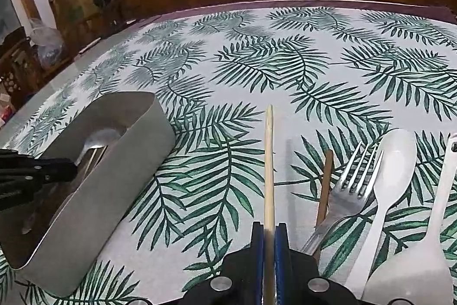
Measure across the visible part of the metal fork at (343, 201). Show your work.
Actual size ≈ 2.5 cm
Opposite edges: (329, 194), (360, 211)
Size in the image = √((360 - 329)² + (211 - 194)²) = 35 px
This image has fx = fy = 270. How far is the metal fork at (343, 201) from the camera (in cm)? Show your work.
Distance from the camera = focal length × actual size / size in the image = 270 × 2.5 / 35 = 19.3 cm
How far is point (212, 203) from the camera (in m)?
0.205
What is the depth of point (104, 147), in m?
0.281
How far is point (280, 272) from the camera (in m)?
0.087
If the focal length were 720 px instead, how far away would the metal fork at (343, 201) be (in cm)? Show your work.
Distance from the camera = focal length × actual size / size in the image = 720 × 2.5 / 35 = 51.4 cm
